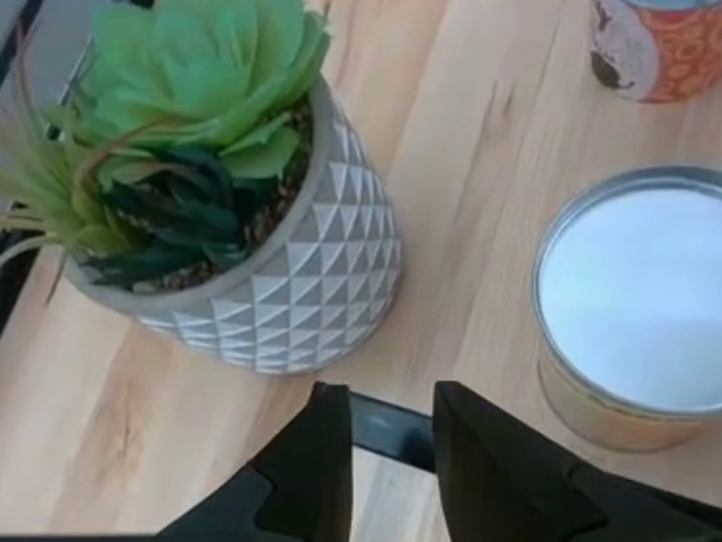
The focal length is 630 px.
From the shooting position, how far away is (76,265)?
0.746ft

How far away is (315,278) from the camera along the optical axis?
0.254m

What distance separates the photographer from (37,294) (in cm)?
40.9

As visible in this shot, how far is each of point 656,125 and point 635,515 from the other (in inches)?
12.30

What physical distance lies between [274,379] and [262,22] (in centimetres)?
18.6

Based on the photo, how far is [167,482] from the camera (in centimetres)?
33.7

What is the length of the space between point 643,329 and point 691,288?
1.6 cm

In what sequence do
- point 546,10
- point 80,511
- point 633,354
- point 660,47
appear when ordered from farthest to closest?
point 546,10, point 80,511, point 660,47, point 633,354

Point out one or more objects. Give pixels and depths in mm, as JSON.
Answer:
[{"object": "white-topped can", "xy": [676, 325], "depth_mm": 163}, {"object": "white patterned pot", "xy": [323, 257], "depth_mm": 250}]

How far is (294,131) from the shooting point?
228mm

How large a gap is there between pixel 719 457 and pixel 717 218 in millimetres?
148

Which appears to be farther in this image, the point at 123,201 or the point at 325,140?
the point at 325,140

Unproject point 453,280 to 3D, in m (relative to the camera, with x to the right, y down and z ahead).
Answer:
(0.048, 0.005, 0.334)

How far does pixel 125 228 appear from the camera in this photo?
22.8 centimetres

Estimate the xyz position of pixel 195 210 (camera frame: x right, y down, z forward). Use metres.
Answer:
(-0.055, -0.020, 0.207)

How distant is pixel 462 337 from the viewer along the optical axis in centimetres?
32.2

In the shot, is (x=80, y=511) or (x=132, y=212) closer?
(x=132, y=212)

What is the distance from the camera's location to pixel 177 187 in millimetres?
206
